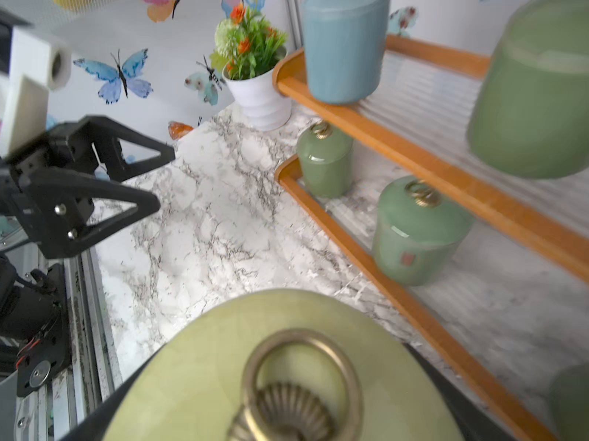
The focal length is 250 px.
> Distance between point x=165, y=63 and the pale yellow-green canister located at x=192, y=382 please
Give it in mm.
677 mm
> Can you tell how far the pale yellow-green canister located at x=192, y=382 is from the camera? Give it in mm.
56 mm
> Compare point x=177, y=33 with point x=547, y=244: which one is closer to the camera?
point x=547, y=244
